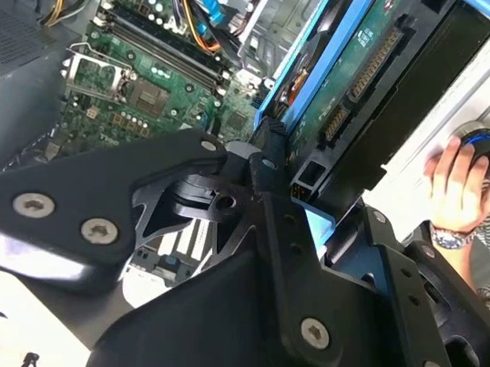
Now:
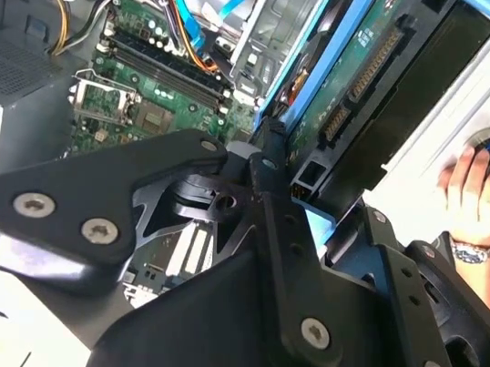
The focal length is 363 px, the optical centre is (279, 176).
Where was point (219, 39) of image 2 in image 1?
hidden
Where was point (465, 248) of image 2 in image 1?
[445, 234]
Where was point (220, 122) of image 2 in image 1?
[217, 104]
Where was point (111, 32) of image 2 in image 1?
[110, 5]
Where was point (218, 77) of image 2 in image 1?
[217, 58]
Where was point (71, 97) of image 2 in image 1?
[64, 71]
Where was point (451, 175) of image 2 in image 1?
[437, 164]
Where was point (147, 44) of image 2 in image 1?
[146, 20]
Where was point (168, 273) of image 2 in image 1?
[160, 253]
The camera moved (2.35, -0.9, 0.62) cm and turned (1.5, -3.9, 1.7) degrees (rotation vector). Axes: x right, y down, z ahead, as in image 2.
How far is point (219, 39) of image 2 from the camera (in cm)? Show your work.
Same point in image 1: hidden, so can't triangulate
Depth by eye ≈ 36.4 cm
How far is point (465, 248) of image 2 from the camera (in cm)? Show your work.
Same point in image 1: (445, 234)
Lens distortion: small
With the camera's turn undone = (445, 234) rotated by (-1.5, 3.9, -1.7) degrees = (479, 240)
Disparity in x = 479 - 465 = 14 px
Pixels from centre = 479 - 279 = 200 px
Depth = (focal length × move right - pixels from centre × move ahead) / disparity = (363 × 2.35 - 200 × 0.62) / 14 = (853.05 - 124) / 14 = 729.05 / 14 = 52.1 cm
